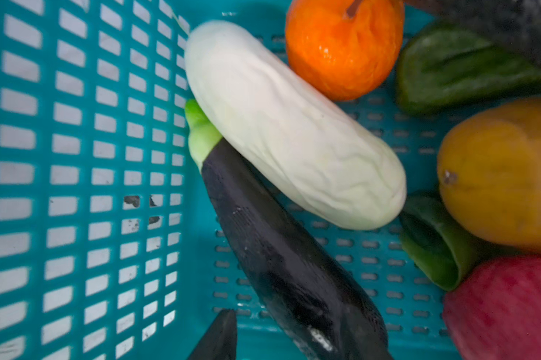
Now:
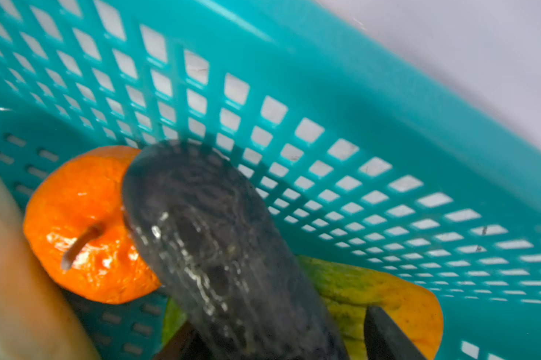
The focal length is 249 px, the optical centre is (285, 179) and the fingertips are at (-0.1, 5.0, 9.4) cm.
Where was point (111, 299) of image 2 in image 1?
[368, 77]
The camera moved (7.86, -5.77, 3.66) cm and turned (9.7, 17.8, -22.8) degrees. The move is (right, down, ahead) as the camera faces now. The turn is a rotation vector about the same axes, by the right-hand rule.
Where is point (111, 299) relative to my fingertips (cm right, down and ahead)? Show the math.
Same point in image 1: (368, 77)
Lens distortion: small
With the camera's turn undone = (368, 77) rotated by (-9.7, -17.8, 22.8) degrees = (309, 149)
Shift in x = 309 - 111 = 198 px
Pixels from centre = 309 - 285 = 24 px
Depth = (focal length * move right - pixels from centre * move ahead) / shift = (249 * 7.86 - 24 * 3.66) / 198 = (1957.14 - 87.84) / 198 = 1869.3 / 198 = 9.4 cm
Right of the camera: about -6.6 cm
Down from the camera: about 4.3 cm
Offset = (right, down, depth) - fingertips = (-6.6, 4.3, 9.4) - (-0.1, 5.0, 9.4) = (-6.5, -0.7, 0.0) cm
Between the fingers? no
